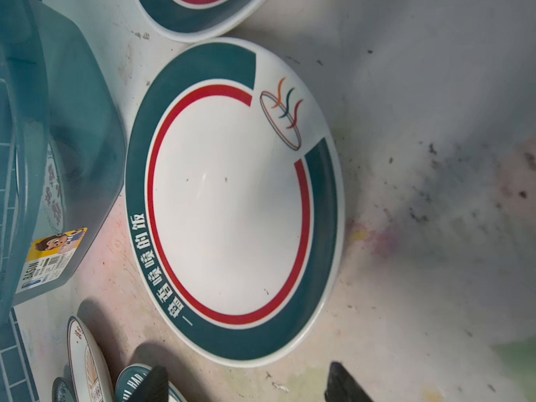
With 20 centimetres more along my pointing direction, would I still be short of the top plate at pixel (237, 210)?
no
With 40 centimetres more along my pointing direction, would I still be short of the sticker at pixel (50, 254)?
no
How do I reposition the tool tip sideways and up or down so it's aimed at the top plate at pixel (237, 210)?
left by 0.2 centimetres / up by 1.8 centimetres
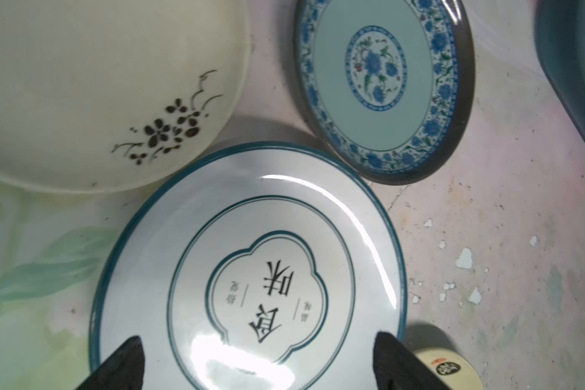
With 10 centimetres more along my pointing direction, would I still be short of the plate at pixel (253, 279)?
no
